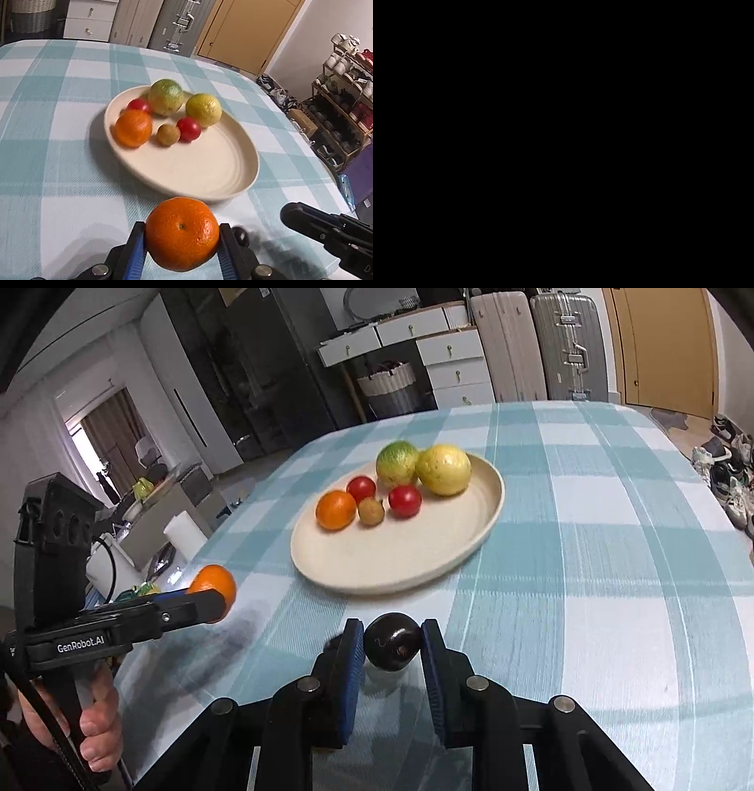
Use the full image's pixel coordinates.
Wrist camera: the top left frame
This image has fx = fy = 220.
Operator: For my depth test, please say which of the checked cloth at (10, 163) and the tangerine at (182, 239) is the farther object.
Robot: the checked cloth
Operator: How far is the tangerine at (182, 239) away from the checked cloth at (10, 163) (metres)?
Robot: 0.191 m
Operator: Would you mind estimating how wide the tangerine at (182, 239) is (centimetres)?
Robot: 4.0 cm
